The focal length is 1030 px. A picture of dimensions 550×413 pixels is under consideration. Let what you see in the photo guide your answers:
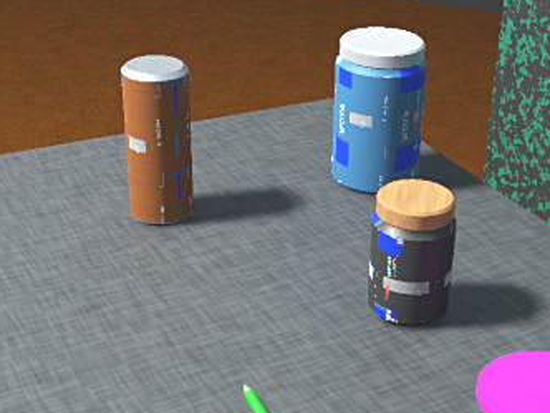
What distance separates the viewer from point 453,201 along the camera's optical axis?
71.9 centimetres

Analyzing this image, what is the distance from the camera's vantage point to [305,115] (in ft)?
3.628

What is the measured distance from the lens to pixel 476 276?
81.2 cm

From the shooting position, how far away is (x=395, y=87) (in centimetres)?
88.5

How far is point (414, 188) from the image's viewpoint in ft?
2.416

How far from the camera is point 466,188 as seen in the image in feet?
3.128

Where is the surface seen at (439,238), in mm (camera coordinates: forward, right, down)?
(712, 115, 22)

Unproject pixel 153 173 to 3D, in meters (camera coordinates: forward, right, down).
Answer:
(0.855, -0.098, -0.027)

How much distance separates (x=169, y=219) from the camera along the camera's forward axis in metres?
0.876

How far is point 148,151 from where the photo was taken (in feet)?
2.778

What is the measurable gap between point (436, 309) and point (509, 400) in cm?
10.1

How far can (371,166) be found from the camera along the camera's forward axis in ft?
3.016

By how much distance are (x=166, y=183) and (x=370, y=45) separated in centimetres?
21.1

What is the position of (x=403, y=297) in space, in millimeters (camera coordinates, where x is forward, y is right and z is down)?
(731, 92, 65)
